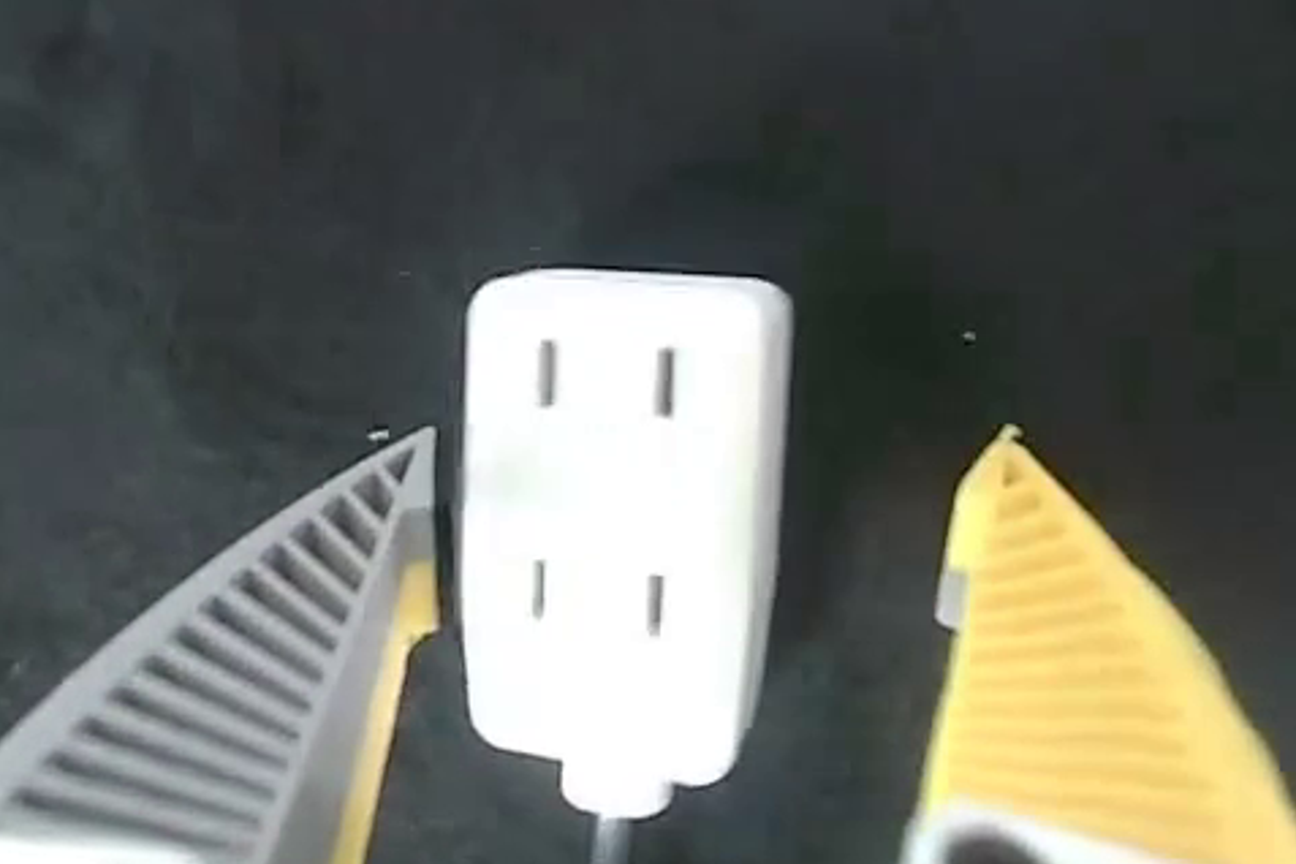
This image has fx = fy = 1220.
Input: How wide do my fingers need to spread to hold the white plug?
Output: Around 1.2 inches
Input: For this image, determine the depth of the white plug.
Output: Around 4.5 inches
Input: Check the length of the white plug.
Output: Around 2.1 inches
